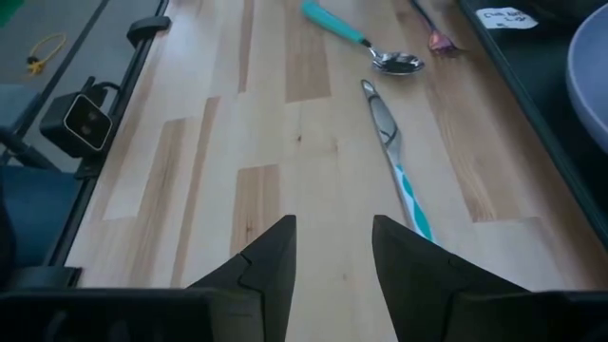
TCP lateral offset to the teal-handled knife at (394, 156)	Right 62 mm.
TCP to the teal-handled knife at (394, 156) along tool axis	143 mm.
